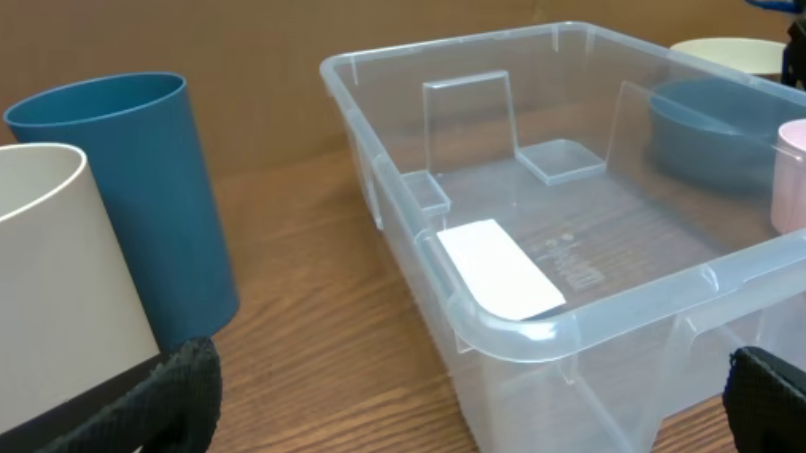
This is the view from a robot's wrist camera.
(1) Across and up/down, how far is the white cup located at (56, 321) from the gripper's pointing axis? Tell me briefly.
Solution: Shift 16.8 centimeters left and 6.8 centimeters down.
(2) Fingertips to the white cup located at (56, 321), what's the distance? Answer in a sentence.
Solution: The fingertips are 20.1 centimeters from the white cup located at (56, 321).
